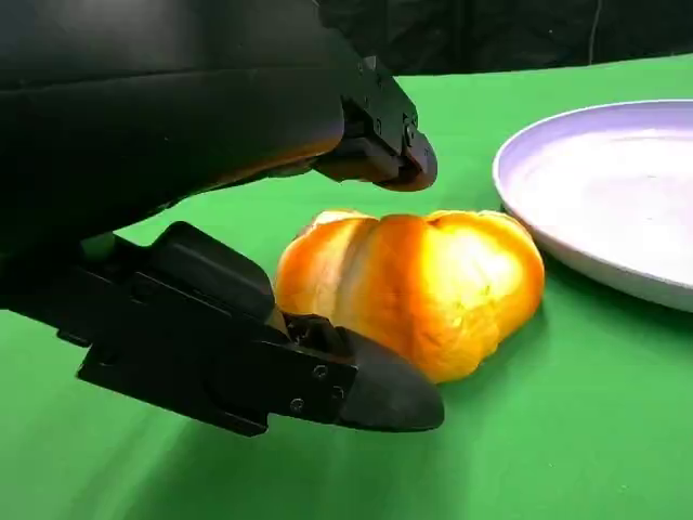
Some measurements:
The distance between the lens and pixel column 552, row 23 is 76.1 centimeters.
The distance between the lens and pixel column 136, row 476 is 13.4 centimeters.
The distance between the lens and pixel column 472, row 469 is 12.1 centimeters.
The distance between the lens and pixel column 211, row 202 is 29.9 centimeters.
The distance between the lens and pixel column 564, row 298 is 17.2 centimeters.
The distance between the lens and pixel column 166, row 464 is 13.6 centimeters.
